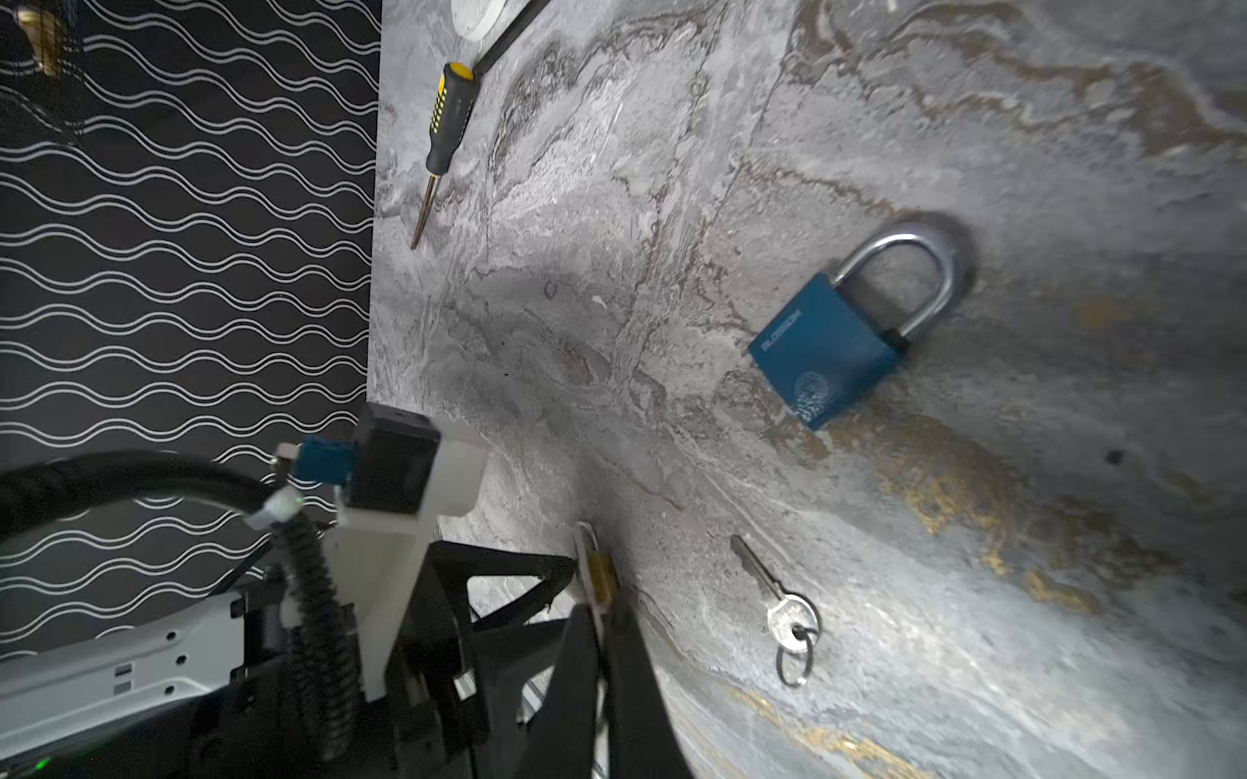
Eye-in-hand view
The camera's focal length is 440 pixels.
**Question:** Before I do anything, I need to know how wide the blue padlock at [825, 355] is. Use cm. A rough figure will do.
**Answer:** 3 cm

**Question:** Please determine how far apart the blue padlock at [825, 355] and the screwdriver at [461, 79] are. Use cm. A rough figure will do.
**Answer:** 35 cm

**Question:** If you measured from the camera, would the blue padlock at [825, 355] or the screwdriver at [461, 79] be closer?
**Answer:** the blue padlock

